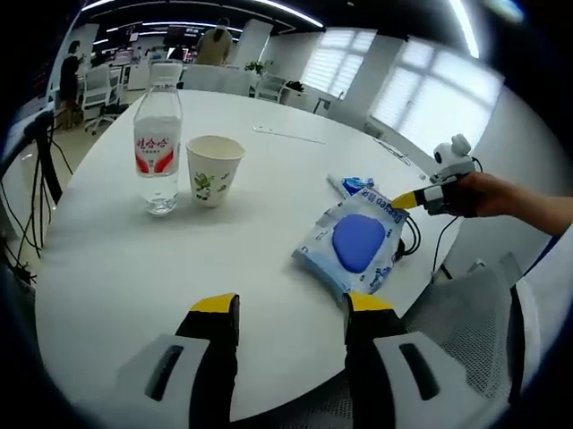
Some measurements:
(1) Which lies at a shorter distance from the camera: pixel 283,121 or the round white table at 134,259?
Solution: round white table at 134,259
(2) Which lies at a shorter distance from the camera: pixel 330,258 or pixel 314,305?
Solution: pixel 314,305
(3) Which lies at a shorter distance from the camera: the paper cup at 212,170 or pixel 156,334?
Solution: pixel 156,334
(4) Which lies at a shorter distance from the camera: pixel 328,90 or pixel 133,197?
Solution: pixel 133,197
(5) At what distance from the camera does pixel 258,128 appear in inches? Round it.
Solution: 22
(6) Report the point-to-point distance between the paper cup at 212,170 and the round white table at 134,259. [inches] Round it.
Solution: 5
